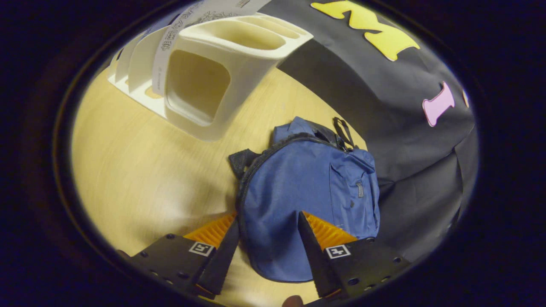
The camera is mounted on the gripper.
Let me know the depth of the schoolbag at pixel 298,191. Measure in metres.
about 0.199 metres
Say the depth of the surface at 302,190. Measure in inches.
about 8.1 inches
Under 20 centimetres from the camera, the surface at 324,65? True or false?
false
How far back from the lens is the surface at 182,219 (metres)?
about 0.130 metres
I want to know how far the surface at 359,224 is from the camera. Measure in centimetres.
about 25.3 centimetres
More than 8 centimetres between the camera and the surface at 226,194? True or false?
true
